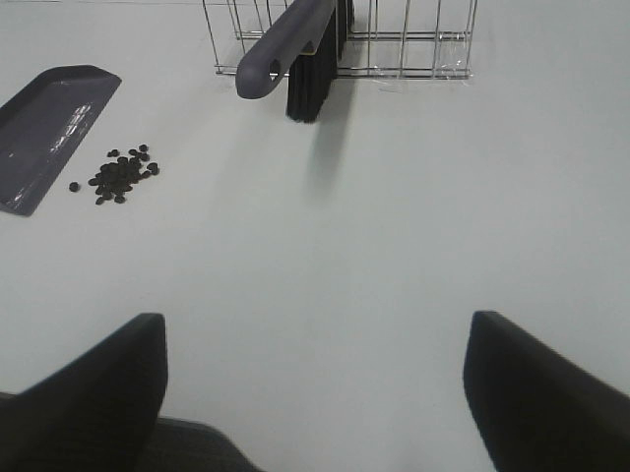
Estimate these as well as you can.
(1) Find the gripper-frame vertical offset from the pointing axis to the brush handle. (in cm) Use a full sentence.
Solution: To bring the jaws onto the brush handle vertically in the wrist view, the gripper should travel 7.0 centimeters up.
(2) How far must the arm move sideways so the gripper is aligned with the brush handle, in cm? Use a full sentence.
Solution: The TCP must translate sideways to align with the brush handle, by 0.8 centimeters left.
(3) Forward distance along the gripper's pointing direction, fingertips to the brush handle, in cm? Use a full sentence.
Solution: Depth-wise, along the approach, the brush handle lies in front of the fingers by 32.0 centimeters.
